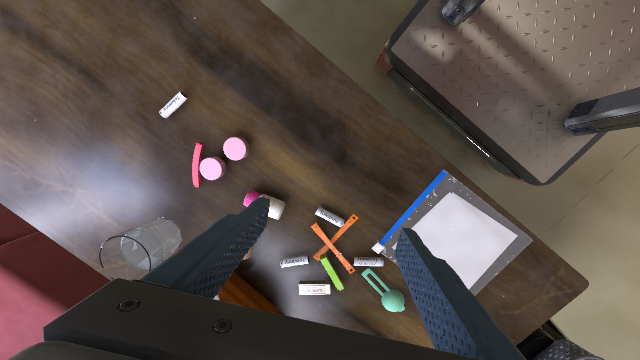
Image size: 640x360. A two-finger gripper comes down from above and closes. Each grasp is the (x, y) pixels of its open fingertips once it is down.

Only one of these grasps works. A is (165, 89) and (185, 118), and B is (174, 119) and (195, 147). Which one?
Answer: A

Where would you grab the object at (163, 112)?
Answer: [[167, 93], [182, 115]]

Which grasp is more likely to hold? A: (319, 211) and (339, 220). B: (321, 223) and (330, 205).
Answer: B

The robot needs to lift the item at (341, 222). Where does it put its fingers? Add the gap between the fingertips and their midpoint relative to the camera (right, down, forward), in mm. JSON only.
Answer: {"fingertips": [[323, 225], [334, 206]], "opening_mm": 39, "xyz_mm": [15, 60, 435]}

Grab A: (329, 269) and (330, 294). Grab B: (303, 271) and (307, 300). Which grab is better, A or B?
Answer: B

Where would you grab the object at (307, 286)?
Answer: [[314, 275], [315, 296]]

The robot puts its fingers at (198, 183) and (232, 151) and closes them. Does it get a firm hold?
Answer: No

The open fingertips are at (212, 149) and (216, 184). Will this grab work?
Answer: Yes

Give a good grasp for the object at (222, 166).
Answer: [[208, 151], [222, 183]]

